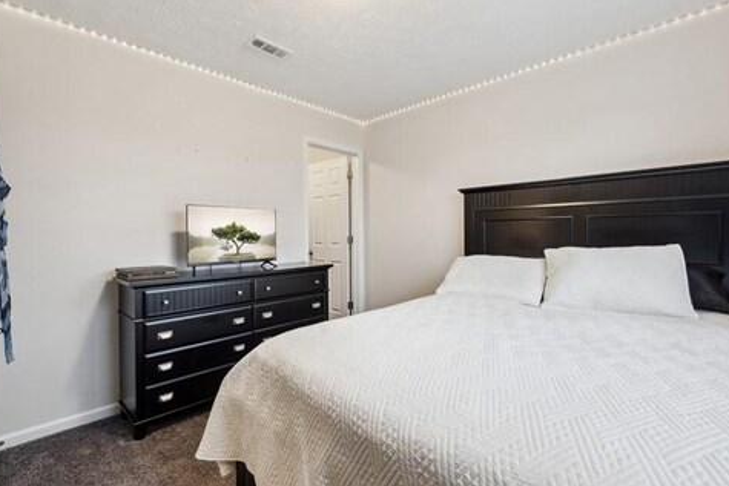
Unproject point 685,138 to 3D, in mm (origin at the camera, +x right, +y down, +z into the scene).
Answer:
(1962, -651, 2237)

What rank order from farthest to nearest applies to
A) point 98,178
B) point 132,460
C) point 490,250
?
point 490,250, point 98,178, point 132,460

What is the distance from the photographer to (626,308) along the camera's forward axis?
1.93 meters

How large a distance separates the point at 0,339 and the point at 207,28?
2166 millimetres

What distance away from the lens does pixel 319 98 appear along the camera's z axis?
3.28 m

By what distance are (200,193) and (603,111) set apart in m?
3.00

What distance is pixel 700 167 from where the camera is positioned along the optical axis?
2.12 m

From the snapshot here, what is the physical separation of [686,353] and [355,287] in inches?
120

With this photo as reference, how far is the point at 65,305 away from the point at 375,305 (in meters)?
2.75

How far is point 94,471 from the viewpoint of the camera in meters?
1.75

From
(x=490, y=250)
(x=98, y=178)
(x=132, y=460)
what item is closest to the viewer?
(x=132, y=460)

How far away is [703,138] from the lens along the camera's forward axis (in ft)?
7.17

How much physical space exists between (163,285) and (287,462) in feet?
4.68

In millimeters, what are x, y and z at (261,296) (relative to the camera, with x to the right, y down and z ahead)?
(-774, 391, 2593)

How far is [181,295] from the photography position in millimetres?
2159

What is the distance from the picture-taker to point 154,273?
2145 millimetres

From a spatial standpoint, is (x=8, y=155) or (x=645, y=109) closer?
(x=8, y=155)

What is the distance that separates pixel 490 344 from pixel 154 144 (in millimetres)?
2476

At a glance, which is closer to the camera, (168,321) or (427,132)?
(168,321)

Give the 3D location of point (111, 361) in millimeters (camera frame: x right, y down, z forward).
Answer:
(-1678, 773, 2270)

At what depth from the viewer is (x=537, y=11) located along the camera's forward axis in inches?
79.7

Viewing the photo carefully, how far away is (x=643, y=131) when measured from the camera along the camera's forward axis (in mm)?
2360
